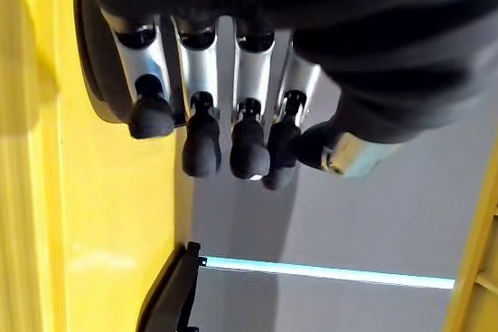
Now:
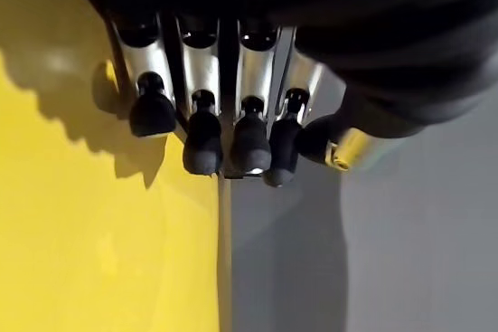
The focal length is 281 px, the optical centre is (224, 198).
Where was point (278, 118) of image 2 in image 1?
on the gripper
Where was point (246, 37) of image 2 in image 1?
on the gripper
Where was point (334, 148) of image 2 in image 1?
on the gripper
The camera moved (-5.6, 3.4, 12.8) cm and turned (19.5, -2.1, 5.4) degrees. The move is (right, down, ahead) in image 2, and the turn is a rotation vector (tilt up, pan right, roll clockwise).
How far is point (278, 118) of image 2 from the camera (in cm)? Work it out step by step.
Match in image 1: it moves with the camera, so can't triangulate
Depth by eye ≈ 10.4 cm
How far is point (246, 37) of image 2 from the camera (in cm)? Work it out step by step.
Match in image 1: it moves with the camera, so can't triangulate
Depth by eye ≈ 8.1 cm
